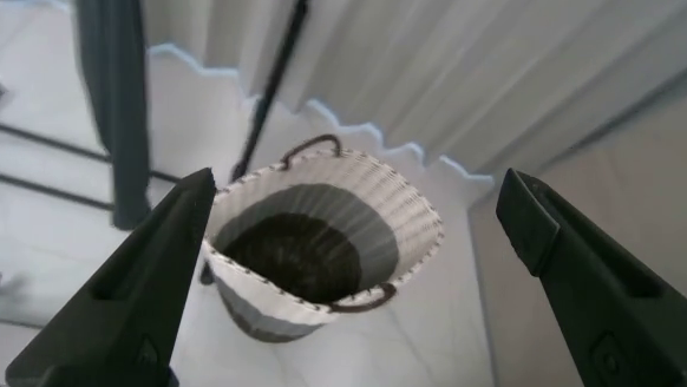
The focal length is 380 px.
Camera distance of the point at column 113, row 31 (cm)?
44.1 cm.

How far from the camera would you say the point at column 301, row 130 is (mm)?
1448 mm.

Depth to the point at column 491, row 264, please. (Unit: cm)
142.2 cm.

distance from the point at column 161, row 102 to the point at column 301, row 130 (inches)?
19.6 in.

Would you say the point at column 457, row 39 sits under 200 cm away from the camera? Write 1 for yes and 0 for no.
1

